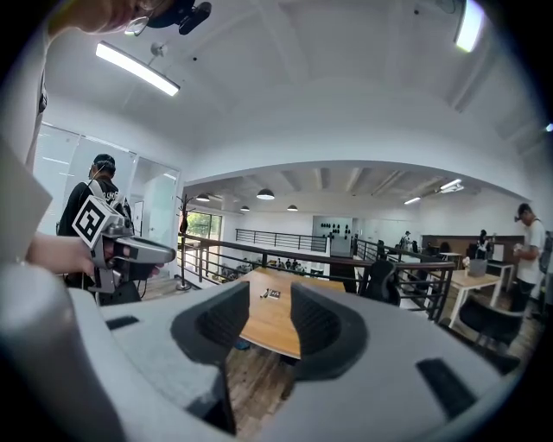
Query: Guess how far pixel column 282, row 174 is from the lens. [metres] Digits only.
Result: 4.84
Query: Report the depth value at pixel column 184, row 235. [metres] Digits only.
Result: 2.04
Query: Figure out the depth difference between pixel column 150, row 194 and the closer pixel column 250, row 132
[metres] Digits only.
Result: 0.30
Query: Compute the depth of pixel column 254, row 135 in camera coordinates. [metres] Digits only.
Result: 1.89
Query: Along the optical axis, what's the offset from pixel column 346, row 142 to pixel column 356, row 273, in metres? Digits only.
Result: 3.52
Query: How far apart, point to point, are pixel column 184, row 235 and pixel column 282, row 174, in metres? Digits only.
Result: 3.96
